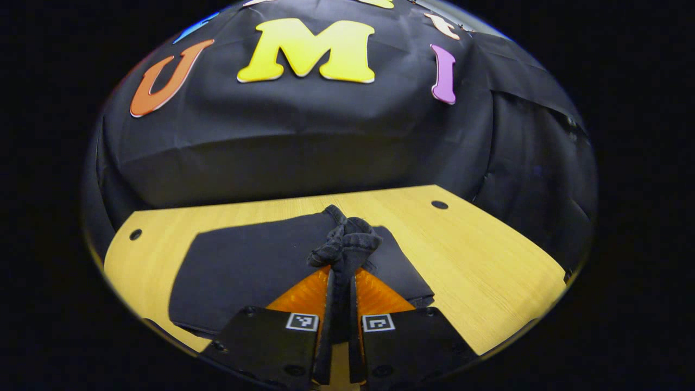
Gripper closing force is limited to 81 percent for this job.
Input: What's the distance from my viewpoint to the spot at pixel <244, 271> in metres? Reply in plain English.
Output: From the viewpoint of this photo, the spot at pixel <244, 271> is 0.183 m away.
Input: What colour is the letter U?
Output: The letter U is orange.
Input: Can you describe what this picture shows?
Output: A gripper with orange fingers holds a bunched-up piece of dark fabric over a wooden table, with colorful letters on a black backdrop behind it.
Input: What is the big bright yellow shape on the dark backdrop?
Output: It is a letter M.
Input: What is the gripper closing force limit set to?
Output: The gripper closing force is limited to 81 percent.
